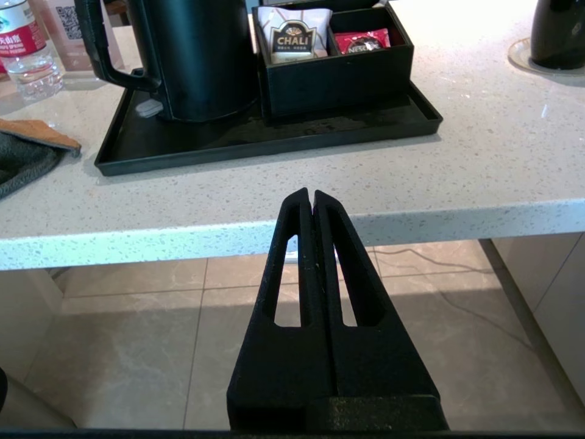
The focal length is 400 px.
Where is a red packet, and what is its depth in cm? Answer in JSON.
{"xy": [356, 41], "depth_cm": 48.5}
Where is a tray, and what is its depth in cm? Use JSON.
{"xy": [150, 144], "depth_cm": 45.0}
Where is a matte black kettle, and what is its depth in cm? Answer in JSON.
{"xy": [194, 43], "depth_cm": 41.8}
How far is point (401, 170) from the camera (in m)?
0.383
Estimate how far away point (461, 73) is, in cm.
51.4
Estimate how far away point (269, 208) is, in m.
0.359
